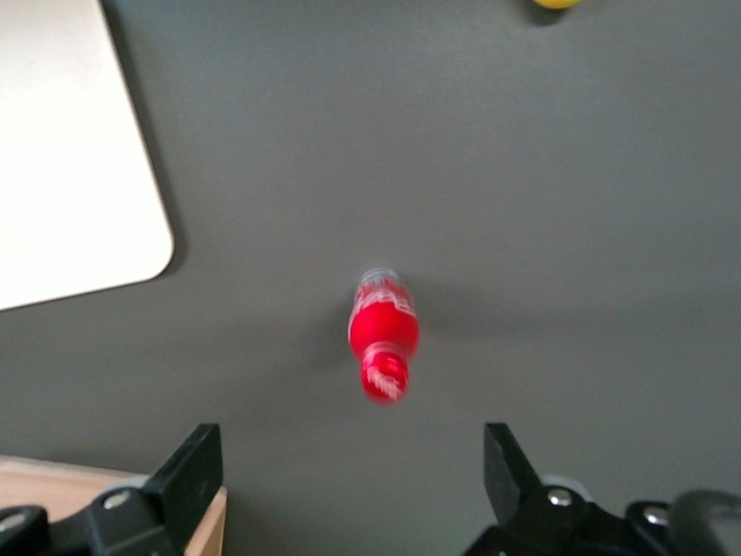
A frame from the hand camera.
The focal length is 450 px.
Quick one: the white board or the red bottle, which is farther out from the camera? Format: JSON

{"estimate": "white board"}

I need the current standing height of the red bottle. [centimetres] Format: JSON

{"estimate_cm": 17.6}

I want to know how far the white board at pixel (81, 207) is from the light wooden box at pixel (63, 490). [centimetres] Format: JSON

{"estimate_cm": 28.1}

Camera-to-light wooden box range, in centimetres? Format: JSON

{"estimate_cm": 43.8}

